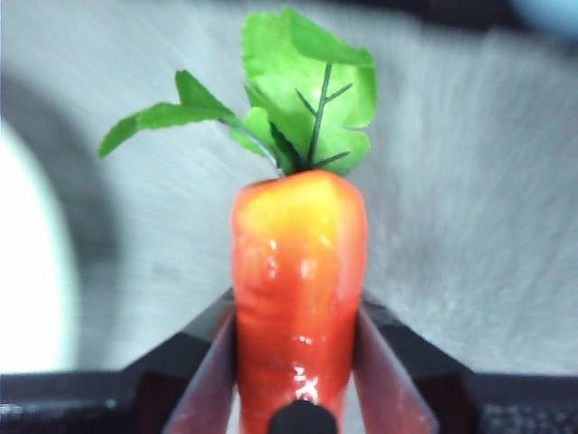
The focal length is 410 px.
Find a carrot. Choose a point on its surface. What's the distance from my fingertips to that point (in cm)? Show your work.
Where the fingertips would meet: at (295, 294), depth ≈ 13.4 cm
Carrot: at (300, 226), depth ≈ 10.0 cm
Forward = object depth - fingertip depth = 10.0 - 13.4 = -3.4 cm
Right of the fingertips ≈ 0.1 cm
Down from the fingertips ≈ -2.3 cm
Straight-line distance = sqrt(forward^2 + right^2 + down^2) = sqrt((-3.4)^2 + 0.1^2 + (-2.3)^2) = 4.1 cm
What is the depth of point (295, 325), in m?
0.100
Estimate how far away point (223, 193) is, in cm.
16.6
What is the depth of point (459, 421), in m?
0.076
